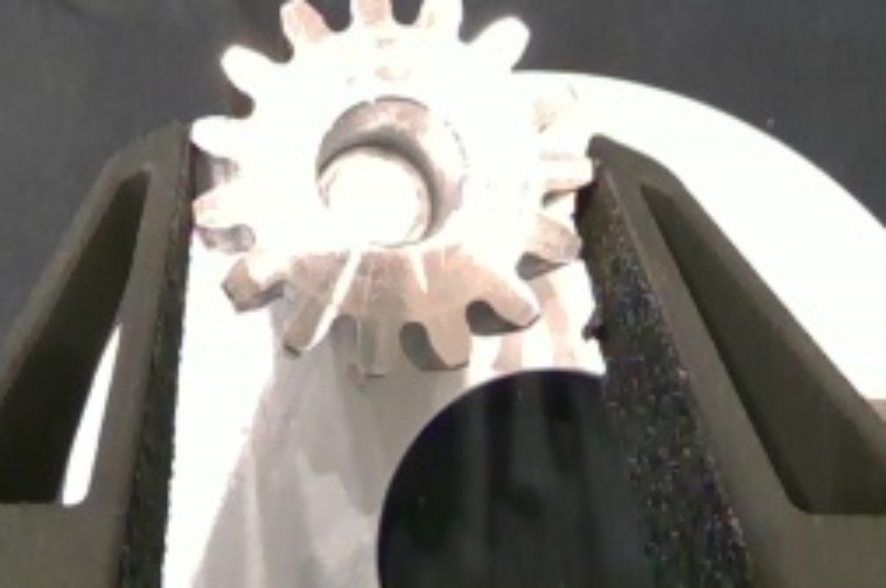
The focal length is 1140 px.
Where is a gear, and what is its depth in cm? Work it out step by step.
Position in the image: (404, 169)
Endpoints: (217, 182), (591, 168)
Size in pixels = √((591 − 217)² + (182 − 168)²) = 374 px
Physical size ≈ 3.7 cm
Distance from the camera = focal length × physical size ÷ size in pixels = 1140 × 3.7 ÷ 374 = 11.3 cm
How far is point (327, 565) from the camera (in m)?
0.160
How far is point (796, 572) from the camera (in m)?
0.073
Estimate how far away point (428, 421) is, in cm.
16.8
